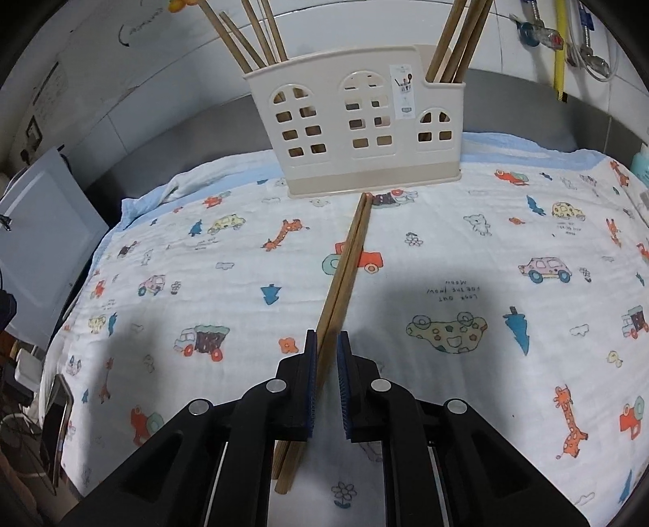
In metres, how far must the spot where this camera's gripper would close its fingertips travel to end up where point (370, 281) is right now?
0.062

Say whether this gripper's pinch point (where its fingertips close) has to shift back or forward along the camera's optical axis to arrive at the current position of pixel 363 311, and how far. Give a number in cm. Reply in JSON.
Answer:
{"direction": "forward", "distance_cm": 3.0}

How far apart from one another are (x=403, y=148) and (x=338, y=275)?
137 mm

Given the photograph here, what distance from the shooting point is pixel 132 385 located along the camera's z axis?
6.07 inches

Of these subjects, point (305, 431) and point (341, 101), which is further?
point (341, 101)

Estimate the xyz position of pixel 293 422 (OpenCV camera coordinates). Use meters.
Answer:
(-0.009, 0.044, 0.066)

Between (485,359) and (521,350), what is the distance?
1.09 inches

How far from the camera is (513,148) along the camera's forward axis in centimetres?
25.4

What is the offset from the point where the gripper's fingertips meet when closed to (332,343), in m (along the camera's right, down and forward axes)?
(0.004, 0.005, 0.019)

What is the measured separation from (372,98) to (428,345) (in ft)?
0.629

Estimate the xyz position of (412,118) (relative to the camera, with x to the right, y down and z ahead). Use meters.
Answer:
(0.078, -0.138, 0.178)

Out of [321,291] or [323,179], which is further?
[323,179]

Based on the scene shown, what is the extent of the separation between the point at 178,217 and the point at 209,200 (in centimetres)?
5.3

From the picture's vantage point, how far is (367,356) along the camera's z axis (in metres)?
0.140

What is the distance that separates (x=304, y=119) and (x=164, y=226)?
25.2cm

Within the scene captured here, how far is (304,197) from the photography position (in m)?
0.256

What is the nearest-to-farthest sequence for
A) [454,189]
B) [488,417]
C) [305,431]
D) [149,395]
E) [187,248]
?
[305,431]
[488,417]
[149,395]
[454,189]
[187,248]

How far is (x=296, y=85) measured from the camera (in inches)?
6.30

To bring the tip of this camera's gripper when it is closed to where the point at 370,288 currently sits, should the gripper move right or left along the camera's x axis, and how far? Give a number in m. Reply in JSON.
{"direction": "right", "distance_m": 0.031}

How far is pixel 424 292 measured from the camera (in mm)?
156

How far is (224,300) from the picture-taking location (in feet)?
0.627

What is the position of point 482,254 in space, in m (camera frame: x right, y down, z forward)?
(0.121, -0.016, 0.163)

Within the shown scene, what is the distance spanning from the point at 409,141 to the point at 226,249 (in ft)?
0.663

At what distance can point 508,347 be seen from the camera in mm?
117

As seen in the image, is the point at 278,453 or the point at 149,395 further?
the point at 149,395

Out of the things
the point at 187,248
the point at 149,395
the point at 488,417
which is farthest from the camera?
the point at 187,248

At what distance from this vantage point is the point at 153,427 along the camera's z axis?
128mm
